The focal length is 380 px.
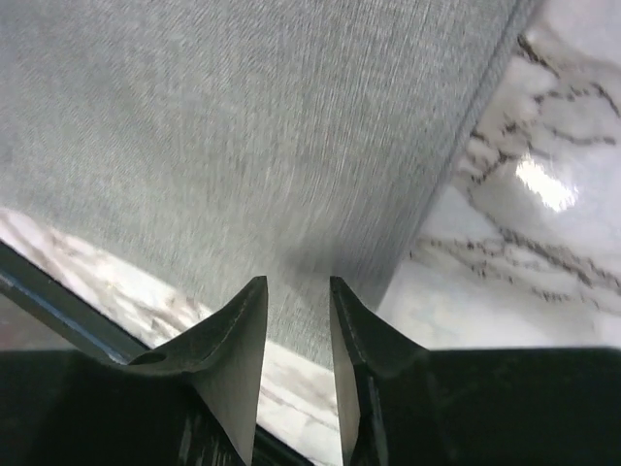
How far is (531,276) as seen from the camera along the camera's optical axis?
0.129 m

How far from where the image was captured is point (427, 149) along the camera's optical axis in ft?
0.382

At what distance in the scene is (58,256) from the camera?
0.294 meters

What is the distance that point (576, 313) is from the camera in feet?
0.430

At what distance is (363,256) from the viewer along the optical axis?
157 millimetres

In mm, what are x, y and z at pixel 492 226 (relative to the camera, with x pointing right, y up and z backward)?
(59, 3, -124)

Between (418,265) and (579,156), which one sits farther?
(418,265)

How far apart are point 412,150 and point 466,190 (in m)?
0.021

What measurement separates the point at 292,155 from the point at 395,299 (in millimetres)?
76

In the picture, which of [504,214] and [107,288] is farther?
[107,288]

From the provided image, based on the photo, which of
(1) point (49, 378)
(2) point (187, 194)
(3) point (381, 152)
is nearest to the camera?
(1) point (49, 378)

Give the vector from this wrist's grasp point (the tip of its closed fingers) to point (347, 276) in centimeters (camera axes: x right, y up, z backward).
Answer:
(2.1, 0.2, -1.9)

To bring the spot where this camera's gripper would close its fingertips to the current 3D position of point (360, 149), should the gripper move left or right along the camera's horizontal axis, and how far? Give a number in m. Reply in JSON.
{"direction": "right", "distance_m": 0.022}

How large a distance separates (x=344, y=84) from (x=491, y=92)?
0.135 feet

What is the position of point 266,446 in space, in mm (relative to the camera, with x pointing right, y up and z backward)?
(-46, -206, -370)

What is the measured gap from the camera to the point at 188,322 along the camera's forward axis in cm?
26.9

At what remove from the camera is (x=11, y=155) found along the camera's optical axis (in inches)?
8.68

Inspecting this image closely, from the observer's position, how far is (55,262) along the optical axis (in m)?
0.305

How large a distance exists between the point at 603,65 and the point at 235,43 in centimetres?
10.0

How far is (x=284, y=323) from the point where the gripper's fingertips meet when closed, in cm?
7.3

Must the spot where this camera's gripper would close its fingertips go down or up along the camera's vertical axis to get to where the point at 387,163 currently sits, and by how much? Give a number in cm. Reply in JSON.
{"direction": "up", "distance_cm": 4.3}

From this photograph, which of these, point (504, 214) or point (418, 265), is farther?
point (418, 265)

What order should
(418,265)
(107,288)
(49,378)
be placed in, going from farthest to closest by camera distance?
(107,288) > (418,265) > (49,378)

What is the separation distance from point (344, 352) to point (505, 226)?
7.4 centimetres

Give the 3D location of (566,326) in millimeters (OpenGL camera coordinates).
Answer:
(92, -33, -136)

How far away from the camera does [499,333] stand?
0.152m

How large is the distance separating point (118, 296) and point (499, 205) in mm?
277
